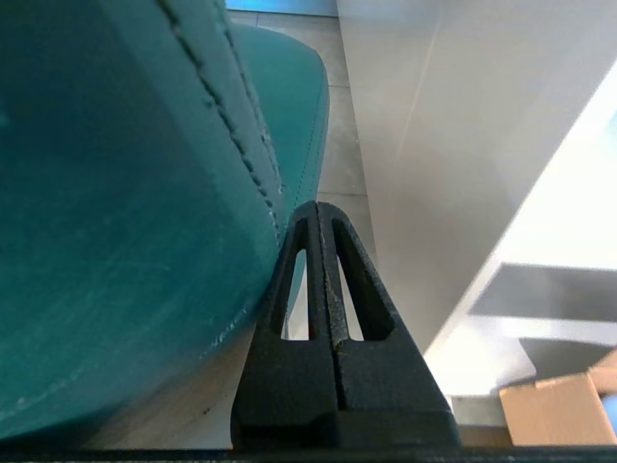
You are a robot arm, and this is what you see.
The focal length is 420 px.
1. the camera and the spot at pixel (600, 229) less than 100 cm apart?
yes
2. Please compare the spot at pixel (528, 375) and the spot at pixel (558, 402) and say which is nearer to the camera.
the spot at pixel (558, 402)
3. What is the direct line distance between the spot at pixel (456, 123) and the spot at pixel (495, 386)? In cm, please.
44.0 cm
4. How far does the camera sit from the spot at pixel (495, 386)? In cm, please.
70.7 cm
